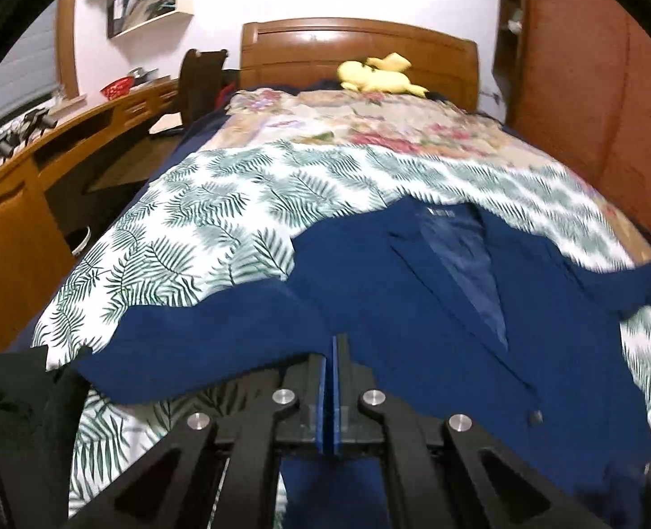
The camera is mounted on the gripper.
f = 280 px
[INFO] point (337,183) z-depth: 504 mm.
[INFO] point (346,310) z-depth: 262 mm.
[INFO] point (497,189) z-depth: 540 mm.
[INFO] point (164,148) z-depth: 944 mm.
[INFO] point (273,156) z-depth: 606 mm.
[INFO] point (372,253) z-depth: 339 mm.
